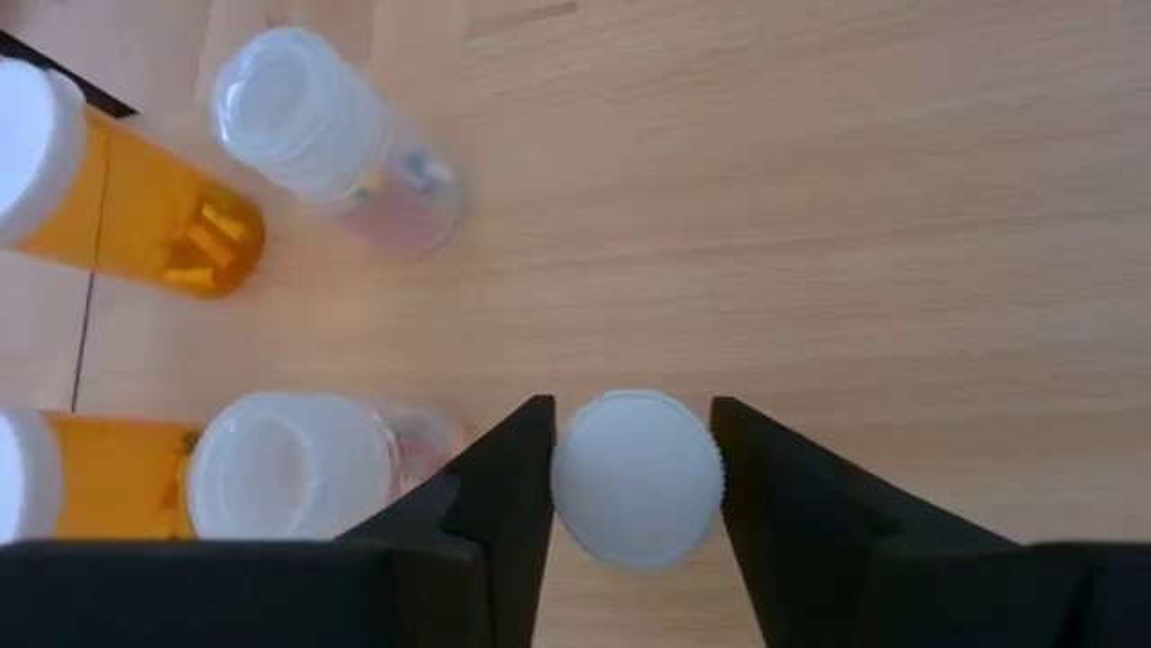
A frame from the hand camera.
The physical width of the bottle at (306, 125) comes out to 3.0cm.
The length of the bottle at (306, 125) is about 6.6cm.
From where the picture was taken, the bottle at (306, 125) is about 12.1cm away.
